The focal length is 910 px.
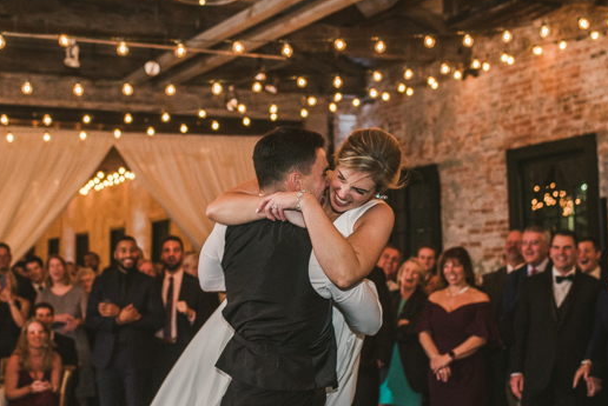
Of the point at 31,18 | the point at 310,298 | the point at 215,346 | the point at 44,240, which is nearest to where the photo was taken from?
the point at 310,298

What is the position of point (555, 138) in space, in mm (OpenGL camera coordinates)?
(2251, 578, -8264)

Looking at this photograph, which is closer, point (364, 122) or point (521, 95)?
point (521, 95)

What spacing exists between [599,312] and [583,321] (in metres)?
0.11

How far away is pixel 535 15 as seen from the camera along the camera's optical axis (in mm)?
8391

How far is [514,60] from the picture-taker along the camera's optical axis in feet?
28.2

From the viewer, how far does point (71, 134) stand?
33.3 ft

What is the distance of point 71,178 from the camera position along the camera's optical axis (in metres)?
10.1

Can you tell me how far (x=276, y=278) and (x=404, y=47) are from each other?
6.32 meters

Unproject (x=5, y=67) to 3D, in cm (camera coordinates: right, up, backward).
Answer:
(-321, 145, -974)

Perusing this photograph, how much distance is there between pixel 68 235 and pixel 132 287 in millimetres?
11417

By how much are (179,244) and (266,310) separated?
15.7ft

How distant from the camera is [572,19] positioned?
7.96 metres

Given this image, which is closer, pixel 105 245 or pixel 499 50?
pixel 499 50

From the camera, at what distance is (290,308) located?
2.29 metres

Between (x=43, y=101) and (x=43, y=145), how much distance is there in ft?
1.57

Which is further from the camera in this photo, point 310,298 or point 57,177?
point 57,177

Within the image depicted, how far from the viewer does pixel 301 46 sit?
8.30 m

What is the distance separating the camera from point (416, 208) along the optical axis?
10.1m

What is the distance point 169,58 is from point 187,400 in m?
6.46

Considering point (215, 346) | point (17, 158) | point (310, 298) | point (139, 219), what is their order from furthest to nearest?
point (139, 219)
point (17, 158)
point (215, 346)
point (310, 298)

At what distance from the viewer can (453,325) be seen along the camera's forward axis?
17.7ft

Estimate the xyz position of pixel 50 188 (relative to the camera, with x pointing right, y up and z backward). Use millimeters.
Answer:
(-2815, 157, -10022)
